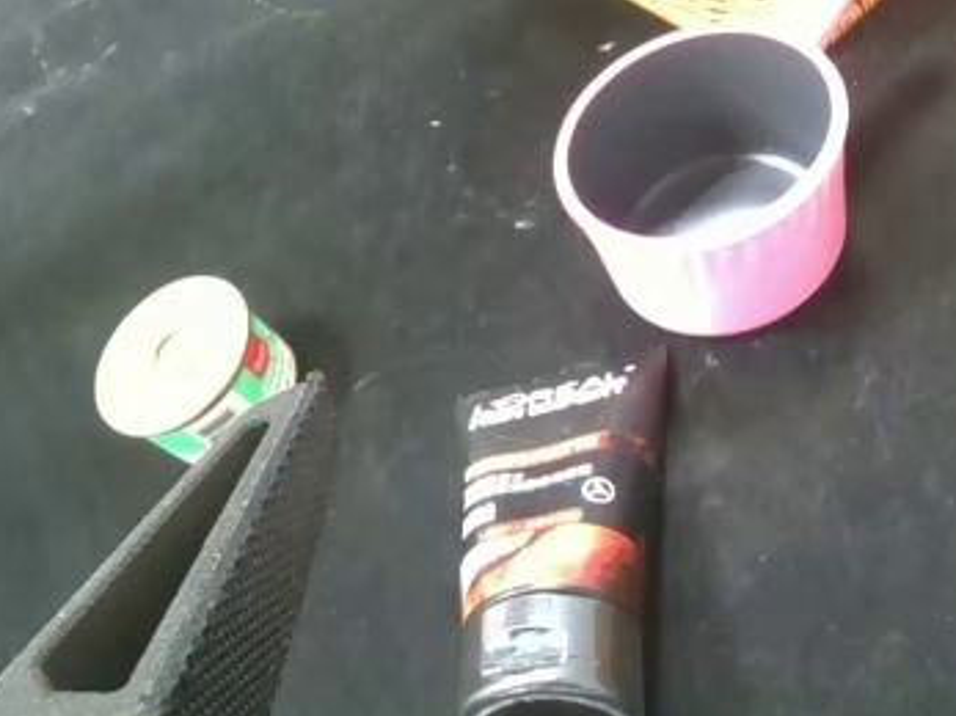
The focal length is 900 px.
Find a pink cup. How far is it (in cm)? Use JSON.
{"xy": [701, 136], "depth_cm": 32.1}
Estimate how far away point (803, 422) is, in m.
0.28
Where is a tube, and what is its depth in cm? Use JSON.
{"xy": [560, 499], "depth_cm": 25.4}
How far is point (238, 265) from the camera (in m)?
0.39
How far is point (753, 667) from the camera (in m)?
0.25
